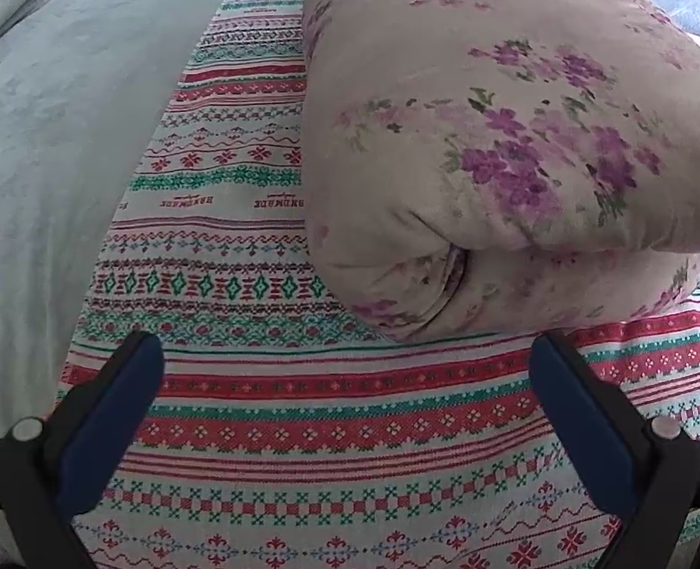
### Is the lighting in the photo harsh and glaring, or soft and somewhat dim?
The lighting is soft and somewhat dim.

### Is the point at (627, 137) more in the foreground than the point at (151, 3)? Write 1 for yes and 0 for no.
1

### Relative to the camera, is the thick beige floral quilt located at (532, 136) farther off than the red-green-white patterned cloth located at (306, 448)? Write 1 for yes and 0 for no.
0

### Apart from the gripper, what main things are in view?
A folded beige fabric item with purple flowers, a striped patterned cloth, and a plain grey fabric are in view.

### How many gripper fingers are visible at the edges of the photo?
Two gripper fingers are visible.

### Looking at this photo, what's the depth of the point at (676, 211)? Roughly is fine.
133 millimetres

